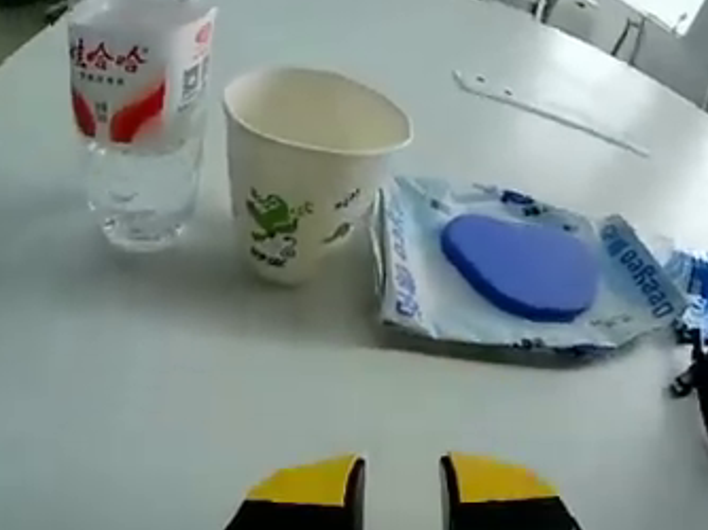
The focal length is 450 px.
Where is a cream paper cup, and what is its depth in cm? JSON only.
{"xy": [308, 170], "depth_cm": 15.0}
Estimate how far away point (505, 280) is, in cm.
23.7
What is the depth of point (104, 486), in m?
0.12
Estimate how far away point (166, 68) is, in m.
0.13
